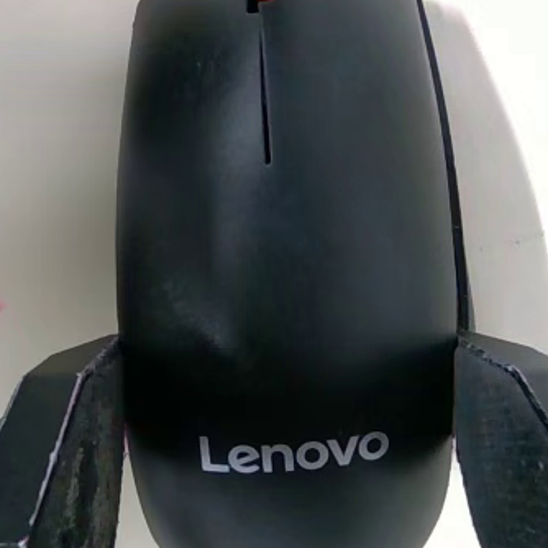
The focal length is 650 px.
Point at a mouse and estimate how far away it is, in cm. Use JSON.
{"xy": [287, 266], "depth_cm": 8.7}
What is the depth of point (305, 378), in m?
0.086
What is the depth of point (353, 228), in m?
0.088
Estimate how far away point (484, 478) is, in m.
0.082
